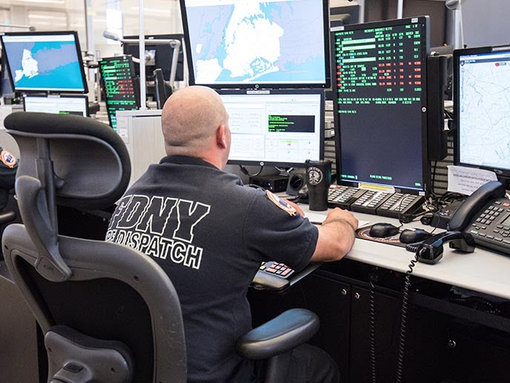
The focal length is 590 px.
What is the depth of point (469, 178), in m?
1.73
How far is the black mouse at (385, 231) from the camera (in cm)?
157.5
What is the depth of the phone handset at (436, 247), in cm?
140.4
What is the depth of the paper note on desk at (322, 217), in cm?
181.2
